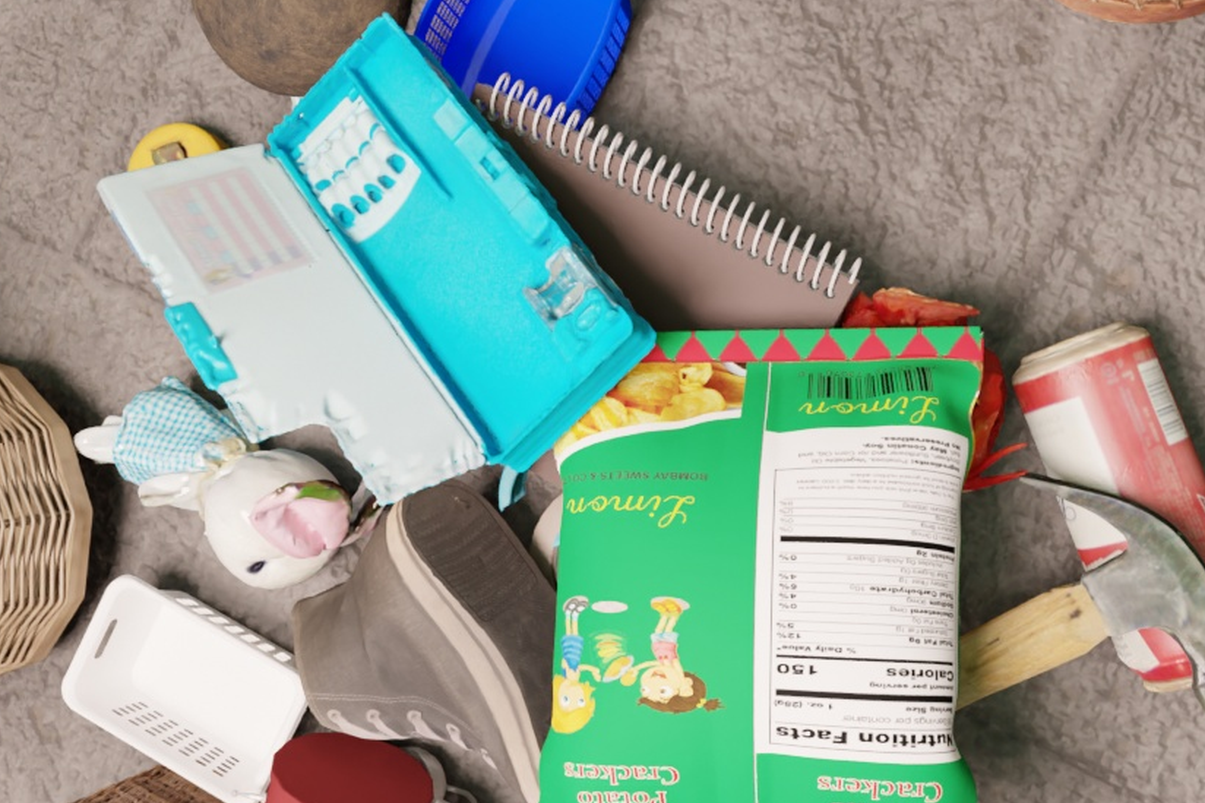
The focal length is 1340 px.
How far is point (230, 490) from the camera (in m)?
0.667
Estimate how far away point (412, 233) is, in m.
0.585
